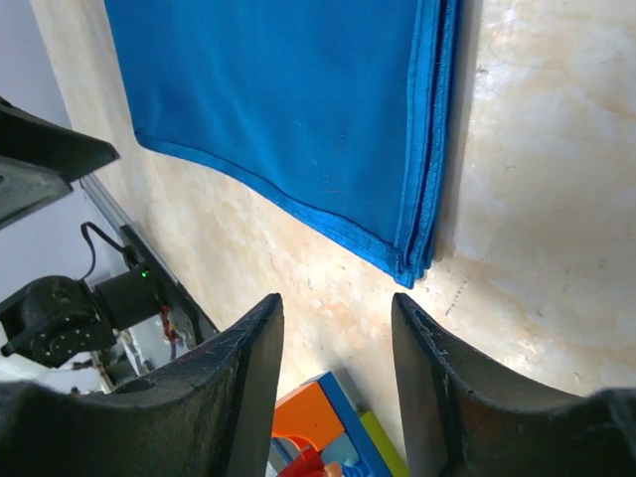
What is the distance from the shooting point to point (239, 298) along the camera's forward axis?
0.351 metres

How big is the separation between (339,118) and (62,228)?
73.4 centimetres

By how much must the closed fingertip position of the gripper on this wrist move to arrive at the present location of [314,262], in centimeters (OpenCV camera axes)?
(-0.9, -0.8, 8.6)

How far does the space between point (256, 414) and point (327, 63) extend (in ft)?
0.415

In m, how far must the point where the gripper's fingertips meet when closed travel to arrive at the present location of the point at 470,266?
0.049

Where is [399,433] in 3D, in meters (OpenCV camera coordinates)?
(0.045, 0.108, 0.232)

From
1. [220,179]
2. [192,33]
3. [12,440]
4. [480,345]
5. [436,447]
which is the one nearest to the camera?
[12,440]

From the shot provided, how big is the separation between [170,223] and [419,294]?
309mm

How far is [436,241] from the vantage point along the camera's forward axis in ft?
0.516

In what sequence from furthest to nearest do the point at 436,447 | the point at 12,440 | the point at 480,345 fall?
the point at 480,345 > the point at 436,447 > the point at 12,440

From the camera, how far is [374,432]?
0.243 meters

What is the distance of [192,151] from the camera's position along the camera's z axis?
11.14 inches

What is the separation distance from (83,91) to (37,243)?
0.364 m

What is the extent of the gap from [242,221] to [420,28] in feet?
0.620

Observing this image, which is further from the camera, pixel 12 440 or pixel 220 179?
pixel 220 179

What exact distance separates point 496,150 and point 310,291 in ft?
0.494

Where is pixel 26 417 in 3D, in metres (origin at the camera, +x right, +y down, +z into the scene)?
(-0.022, 0.014, 0.034)

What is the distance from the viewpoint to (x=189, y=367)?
0.282 feet

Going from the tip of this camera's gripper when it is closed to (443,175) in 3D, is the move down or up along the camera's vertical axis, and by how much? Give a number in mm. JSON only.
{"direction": "up", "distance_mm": 43}

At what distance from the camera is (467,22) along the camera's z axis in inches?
4.58

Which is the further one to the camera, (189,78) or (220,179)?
(220,179)

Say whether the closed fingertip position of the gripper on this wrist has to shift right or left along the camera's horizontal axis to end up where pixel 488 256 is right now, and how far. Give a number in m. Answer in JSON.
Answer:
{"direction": "right", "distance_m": 0.051}

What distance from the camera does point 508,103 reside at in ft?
0.379

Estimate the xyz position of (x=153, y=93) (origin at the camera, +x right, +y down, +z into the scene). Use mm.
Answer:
(-107, -95, 289)

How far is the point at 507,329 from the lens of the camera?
5.74 inches

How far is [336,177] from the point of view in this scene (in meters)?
0.182
